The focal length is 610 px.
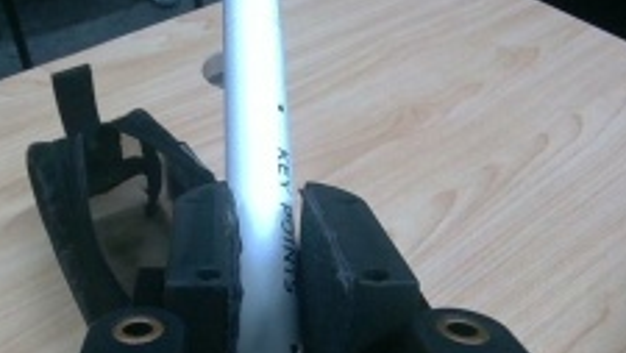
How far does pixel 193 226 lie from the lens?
0.09 m

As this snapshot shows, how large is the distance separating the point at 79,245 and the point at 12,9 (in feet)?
3.82

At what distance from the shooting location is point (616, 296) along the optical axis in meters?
0.31

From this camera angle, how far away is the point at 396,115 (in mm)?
397

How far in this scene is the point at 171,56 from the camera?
16.67 inches

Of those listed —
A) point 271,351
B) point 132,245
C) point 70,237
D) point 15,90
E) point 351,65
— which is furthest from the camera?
point 351,65

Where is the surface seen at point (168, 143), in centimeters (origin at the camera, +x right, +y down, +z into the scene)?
(-6.4, -1.5, 26.4)

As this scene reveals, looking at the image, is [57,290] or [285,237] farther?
[57,290]

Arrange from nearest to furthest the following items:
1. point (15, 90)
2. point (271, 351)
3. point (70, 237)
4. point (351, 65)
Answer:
1. point (271, 351)
2. point (70, 237)
3. point (15, 90)
4. point (351, 65)

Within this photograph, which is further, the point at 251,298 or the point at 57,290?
the point at 57,290

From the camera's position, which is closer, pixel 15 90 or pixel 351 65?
pixel 15 90

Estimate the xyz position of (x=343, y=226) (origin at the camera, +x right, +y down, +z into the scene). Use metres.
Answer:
(0.004, 0.007, 0.089)

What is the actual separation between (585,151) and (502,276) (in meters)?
0.12

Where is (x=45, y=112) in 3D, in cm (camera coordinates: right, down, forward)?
(-17.1, -4.2, 36.9)

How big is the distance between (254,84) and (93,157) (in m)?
0.19

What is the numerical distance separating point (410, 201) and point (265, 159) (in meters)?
0.24

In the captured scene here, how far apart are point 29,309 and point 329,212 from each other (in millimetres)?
225

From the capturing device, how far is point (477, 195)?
13.84 inches

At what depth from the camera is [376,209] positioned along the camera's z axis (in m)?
0.34

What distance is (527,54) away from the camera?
18.12 inches

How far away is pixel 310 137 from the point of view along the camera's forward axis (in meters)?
0.37

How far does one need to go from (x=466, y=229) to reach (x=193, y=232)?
265 mm

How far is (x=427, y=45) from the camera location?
459mm
